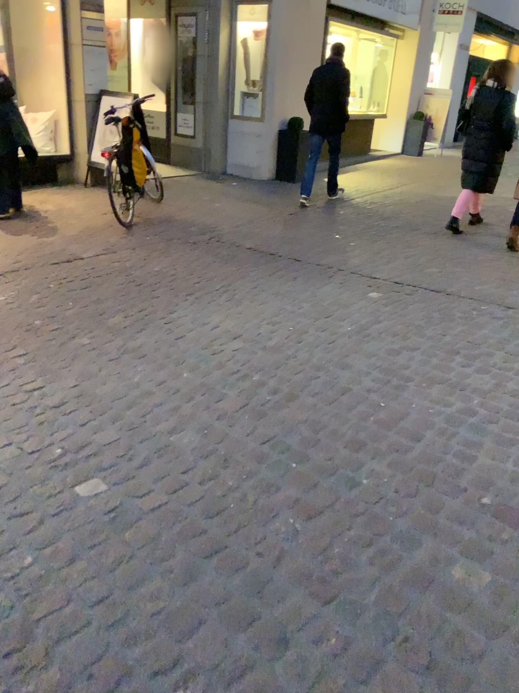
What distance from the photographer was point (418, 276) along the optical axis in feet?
14.2

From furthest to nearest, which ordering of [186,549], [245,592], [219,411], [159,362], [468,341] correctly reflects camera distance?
[468,341] > [159,362] > [219,411] > [186,549] > [245,592]

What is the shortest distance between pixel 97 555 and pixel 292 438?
88cm

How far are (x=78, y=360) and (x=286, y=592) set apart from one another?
1.81 m

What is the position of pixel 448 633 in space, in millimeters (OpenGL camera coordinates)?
(479, -740, -1439)

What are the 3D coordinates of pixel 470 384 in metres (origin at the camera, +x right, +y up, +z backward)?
(1.00, -0.21, -2.69)

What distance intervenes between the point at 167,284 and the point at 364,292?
1.40 m

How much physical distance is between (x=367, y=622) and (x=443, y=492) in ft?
2.07

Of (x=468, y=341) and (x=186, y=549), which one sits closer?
(x=186, y=549)

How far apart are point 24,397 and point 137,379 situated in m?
0.51

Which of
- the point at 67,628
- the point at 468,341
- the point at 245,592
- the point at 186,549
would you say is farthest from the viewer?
the point at 468,341

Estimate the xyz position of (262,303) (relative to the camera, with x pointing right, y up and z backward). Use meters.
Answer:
(0.02, 0.23, -3.75)

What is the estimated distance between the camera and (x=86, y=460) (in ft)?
6.94

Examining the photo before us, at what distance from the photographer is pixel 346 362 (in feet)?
9.61

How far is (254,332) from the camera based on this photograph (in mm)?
3289

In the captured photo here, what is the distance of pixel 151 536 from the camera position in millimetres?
1750

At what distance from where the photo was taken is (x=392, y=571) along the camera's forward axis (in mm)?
1628

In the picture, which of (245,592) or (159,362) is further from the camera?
(159,362)

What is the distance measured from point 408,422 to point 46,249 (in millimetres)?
3722

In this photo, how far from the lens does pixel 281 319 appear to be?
3.48m

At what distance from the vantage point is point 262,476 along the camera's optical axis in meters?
2.03

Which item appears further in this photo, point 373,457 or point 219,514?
point 373,457

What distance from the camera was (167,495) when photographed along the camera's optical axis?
193cm
